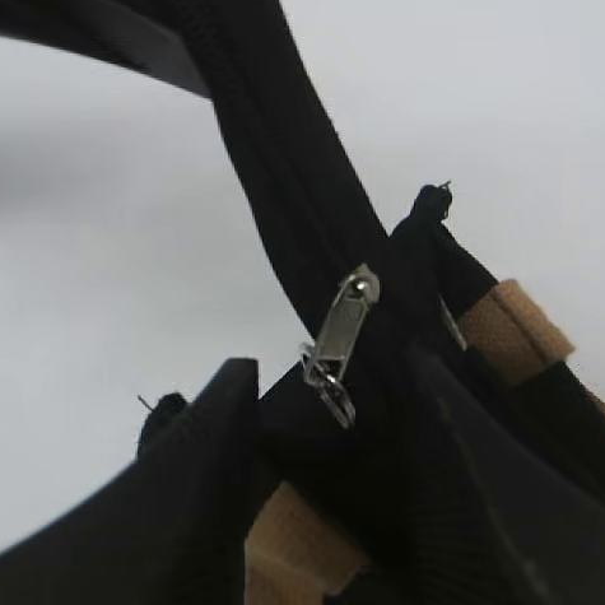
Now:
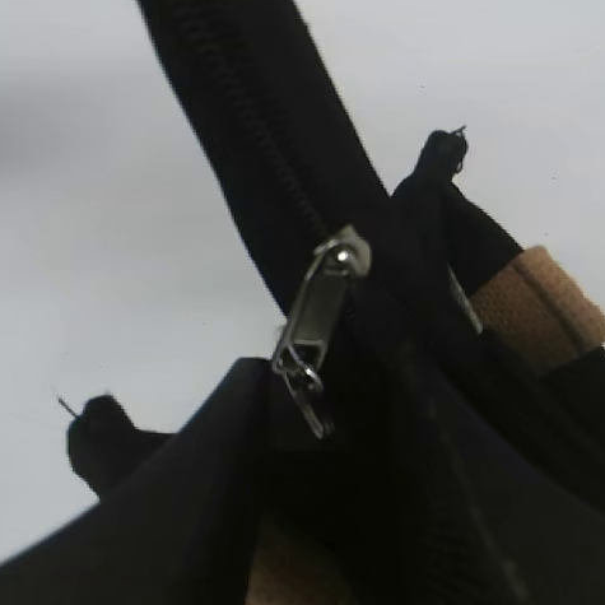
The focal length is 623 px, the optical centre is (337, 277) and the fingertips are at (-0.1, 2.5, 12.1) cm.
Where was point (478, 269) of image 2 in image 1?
[462, 297]
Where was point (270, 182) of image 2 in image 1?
[297, 230]
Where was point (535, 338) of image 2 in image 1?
[509, 353]
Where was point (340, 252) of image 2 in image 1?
[359, 284]
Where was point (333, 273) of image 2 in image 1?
[352, 300]
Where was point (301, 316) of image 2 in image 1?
[328, 336]
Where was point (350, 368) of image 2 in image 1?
[362, 376]
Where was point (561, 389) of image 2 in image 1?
[529, 395]
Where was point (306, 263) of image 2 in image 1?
[332, 293]
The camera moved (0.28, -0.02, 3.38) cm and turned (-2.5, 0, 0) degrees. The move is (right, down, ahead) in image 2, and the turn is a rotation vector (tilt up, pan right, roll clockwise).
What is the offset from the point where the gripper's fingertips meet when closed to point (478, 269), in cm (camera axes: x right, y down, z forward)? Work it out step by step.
Match in image 1: (462, 297)
Lens distortion: small
Without the rotation = (462, 297) rotated by (2.5, 0, 0) degrees = (462, 270)
Disparity in x = 462 − 478 = -16 px
Pixels from centre = 462 − 337 = 125 px
Depth = (focal length × move right − pixels from centre × move ahead) ÷ disparity = (623 × 0.28 − 125 × 3.38) ÷ (-16) = (174.44 − 422.5) ÷ (-16) = -248.06 ÷ (-16) = 15.5 cm
Right of the camera = (x − centre x) × depth ÷ focal length = (478 − 337) × 15.5 ÷ 623 = 3.5 cm
Down from the camera = (y − centre y) × depth ÷ focal length = (269 − 277) × 15.5 ÷ 623 = -0.2 cm
Offset = (right, down, depth) − fingertips = (3.5, -0.2, 15.5) − (-0.1, 2.5, 12.1) = (3.6, -2.7, 3.4) cm
Between the fingers? no
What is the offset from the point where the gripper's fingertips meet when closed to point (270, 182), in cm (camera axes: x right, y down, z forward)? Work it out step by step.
Match in image 1: (297, 230)
Lens distortion: small
Without the rotation = (297, 230) rotated by (2.5, 0, 0) degrees = (297, 203)
Disparity in x = 297 − 270 = 27 px
Pixels from centre = 297 − 337 = -40 px
Depth = (focal length × move right − pixels from centre × move ahead) ÷ disparity = (623 × 0.28 − (-40) × 3.38) ÷ 27 = (174.44 − (-135.2)) ÷ 27 = 309.64 ÷ 27 = 11.5 cm
Right of the camera = (x − centre x) × depth ÷ focal length = (270 − 337) × 11.5 ÷ 623 = -1.2 cm
Down from the camera = (y − centre y) × depth ÷ focal length = (182 − 277) × 11.5 ÷ 623 = -1.8 cm
Offset = (right, down, depth) − fingertips = (-1.2, -1.8, 11.5) − (-0.1, 2.5, 12.1) = (-1.1, -4.3, -0.6) cm
Between the fingers? no
